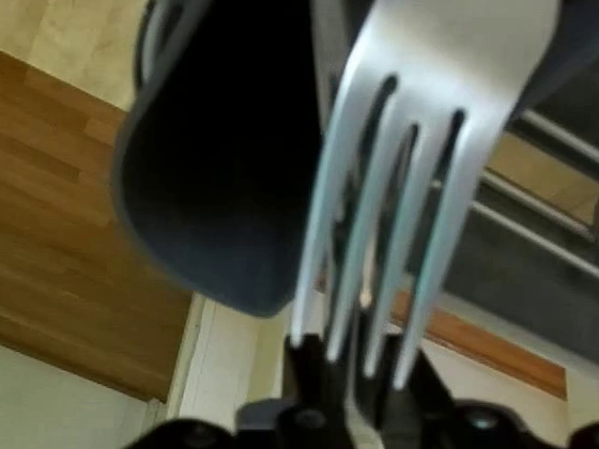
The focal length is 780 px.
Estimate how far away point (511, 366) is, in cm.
205.5
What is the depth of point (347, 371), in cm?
15.2
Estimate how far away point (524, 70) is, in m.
0.116
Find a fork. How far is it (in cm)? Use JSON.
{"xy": [458, 28], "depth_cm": 11.4}
